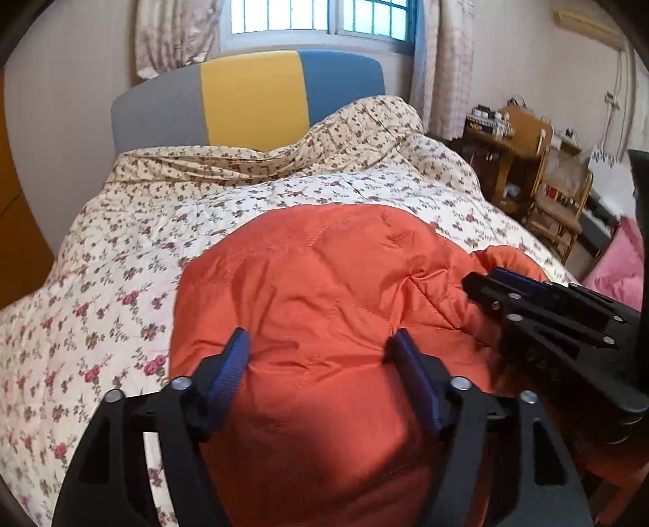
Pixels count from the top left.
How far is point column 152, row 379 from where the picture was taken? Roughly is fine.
About 0.20 meters.
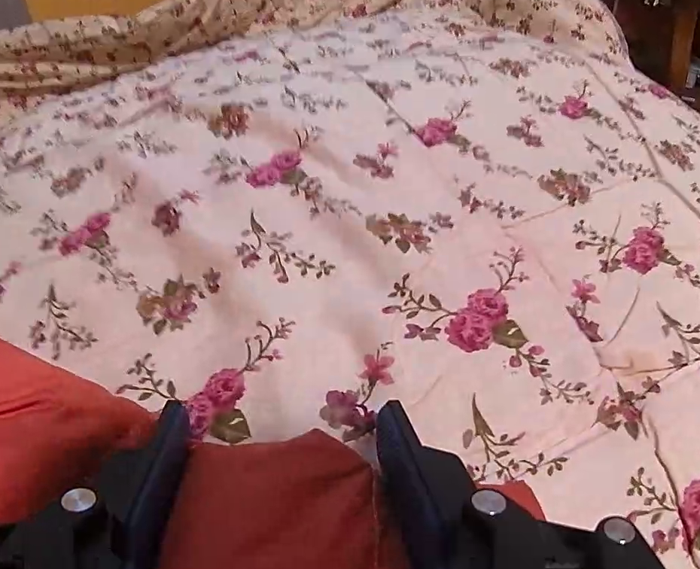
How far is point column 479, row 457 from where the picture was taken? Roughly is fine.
About 0.13 meters.
